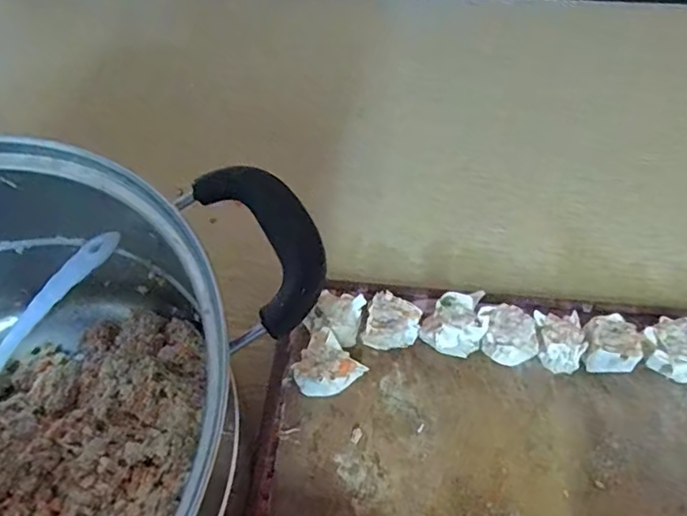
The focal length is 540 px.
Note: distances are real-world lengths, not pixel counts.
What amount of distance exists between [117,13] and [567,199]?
1.557 feet

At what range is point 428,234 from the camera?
1.372 feet

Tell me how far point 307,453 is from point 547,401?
0.146 m

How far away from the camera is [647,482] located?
30.0cm

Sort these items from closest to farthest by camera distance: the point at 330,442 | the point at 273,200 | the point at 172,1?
the point at 273,200 → the point at 330,442 → the point at 172,1

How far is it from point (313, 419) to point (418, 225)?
176mm

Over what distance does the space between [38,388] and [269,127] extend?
1.415 feet

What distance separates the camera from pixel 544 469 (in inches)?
11.94

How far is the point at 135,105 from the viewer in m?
0.616

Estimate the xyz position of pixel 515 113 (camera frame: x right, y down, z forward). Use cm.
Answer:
(15.6, -13.1, 49.1)

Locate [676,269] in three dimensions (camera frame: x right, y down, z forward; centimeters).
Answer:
(24.4, 0.8, 39.7)

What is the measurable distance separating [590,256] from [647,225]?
0.061m

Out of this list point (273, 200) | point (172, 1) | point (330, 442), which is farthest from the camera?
point (172, 1)

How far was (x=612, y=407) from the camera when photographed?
12.72 inches

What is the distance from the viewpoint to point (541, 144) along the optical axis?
18.64 inches

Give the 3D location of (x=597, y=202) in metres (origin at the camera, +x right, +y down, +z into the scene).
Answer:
(0.204, -0.044, 0.435)

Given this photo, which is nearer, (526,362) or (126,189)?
(126,189)

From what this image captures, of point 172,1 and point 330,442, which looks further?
point 172,1

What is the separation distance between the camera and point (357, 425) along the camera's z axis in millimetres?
318

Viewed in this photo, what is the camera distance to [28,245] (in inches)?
12.61

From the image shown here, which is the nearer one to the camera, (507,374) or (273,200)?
(273,200)

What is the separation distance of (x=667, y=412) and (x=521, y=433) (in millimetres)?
90

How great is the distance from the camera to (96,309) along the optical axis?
1.208 ft
